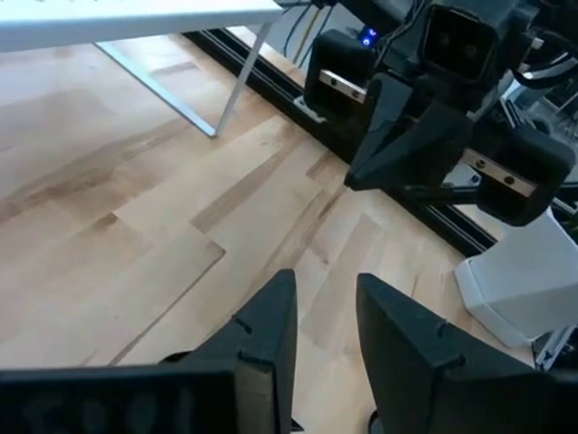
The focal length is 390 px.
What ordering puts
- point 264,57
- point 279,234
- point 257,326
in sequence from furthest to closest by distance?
point 264,57, point 279,234, point 257,326

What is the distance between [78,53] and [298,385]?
1.322 ft

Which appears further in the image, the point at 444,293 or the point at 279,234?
the point at 444,293

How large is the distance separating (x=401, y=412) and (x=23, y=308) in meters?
0.24

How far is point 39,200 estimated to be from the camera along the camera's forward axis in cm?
28.5

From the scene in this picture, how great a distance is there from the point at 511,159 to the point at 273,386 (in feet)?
0.78

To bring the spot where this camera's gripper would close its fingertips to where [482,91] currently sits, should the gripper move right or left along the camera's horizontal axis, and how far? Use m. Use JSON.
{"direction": "right", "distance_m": 0.112}

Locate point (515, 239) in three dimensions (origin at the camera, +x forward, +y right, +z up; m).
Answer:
(0.438, 0.260, -0.025)

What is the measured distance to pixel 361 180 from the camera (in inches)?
8.81

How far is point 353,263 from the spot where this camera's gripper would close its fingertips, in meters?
0.31

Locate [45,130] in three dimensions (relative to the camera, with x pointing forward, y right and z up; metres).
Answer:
(0.330, -0.205, 0.072)

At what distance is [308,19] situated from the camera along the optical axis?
42.09 inches

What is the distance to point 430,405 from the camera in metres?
0.06

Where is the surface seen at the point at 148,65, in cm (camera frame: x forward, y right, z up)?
(47.3, -16.9, 18.2)

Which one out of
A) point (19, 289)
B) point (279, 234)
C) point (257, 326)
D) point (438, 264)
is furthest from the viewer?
point (438, 264)

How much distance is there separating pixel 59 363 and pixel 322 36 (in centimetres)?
26.8

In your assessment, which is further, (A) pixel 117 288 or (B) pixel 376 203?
(B) pixel 376 203

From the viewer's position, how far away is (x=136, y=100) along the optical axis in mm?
417

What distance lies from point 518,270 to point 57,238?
44.8 cm

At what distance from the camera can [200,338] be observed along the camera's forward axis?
27.6 cm

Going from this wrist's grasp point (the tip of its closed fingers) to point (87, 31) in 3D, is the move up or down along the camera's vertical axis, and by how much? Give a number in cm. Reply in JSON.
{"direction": "up", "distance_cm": 11.0}

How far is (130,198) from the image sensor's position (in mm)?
327

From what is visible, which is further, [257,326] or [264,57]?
[264,57]

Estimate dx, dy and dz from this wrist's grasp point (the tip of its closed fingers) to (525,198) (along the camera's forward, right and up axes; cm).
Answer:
(13.2, 13.7, 3.2)

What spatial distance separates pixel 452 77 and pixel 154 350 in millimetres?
263

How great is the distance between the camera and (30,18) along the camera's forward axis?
16.3 centimetres

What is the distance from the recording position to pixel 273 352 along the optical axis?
0.06 meters
